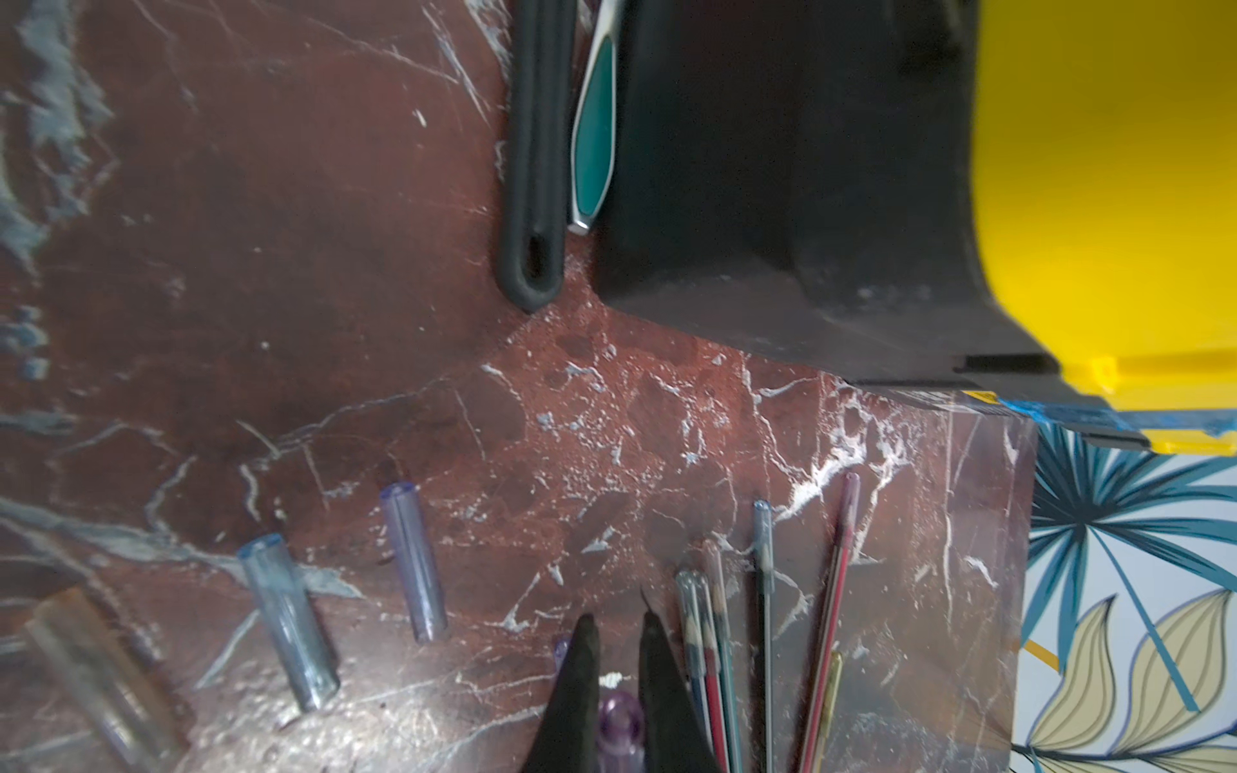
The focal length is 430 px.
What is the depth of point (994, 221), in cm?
6.1
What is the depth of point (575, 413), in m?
0.17
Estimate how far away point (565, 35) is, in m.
0.15
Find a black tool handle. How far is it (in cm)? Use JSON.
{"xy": [535, 167], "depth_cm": 14.9}
